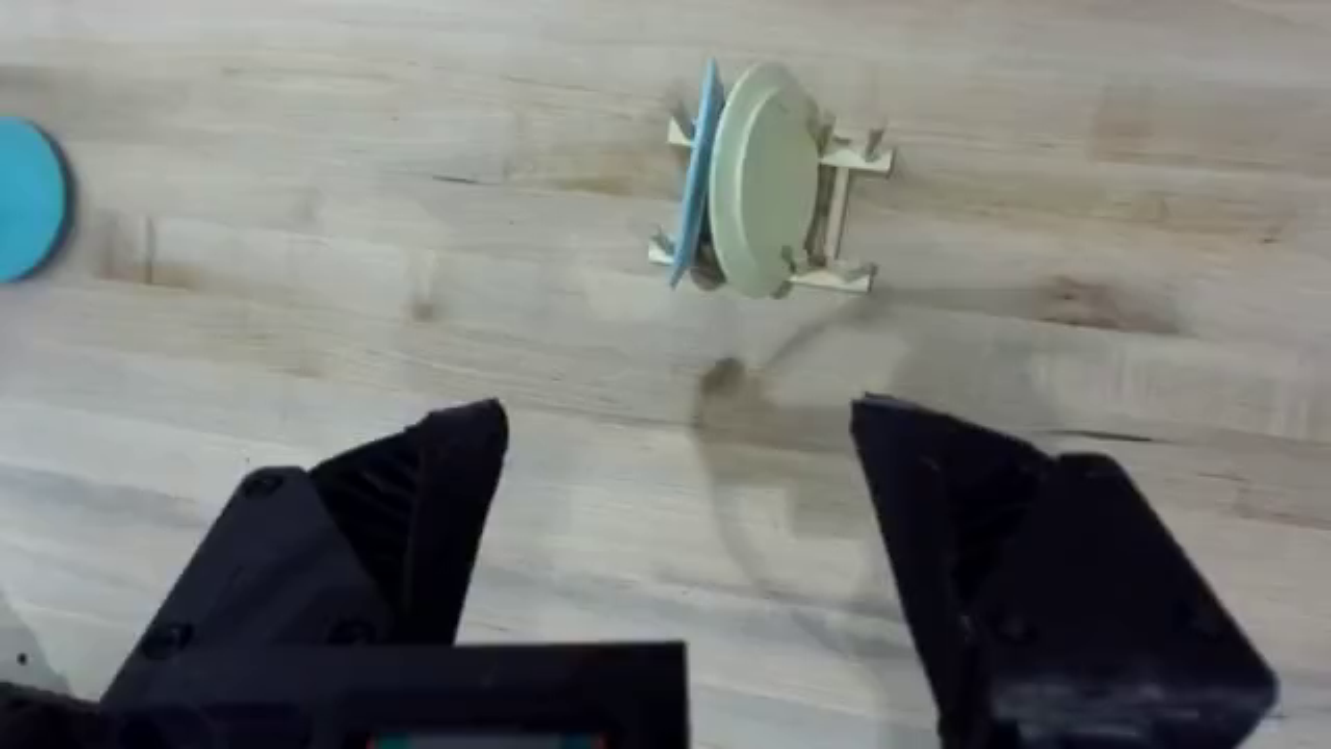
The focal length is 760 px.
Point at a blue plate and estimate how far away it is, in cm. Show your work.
Location: (34, 190)
Endpoints: (34, 127), (34, 267)
Apparent size = 267 - 127 = 140 px
Real size ≈ 9.4 cm
Distance from the camera = focal length * real size / apparent size = 760 * 9.4 / 140 = 51.0 cm
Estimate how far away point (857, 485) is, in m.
0.437
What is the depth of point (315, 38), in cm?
48.9
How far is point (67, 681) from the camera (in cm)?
52.2
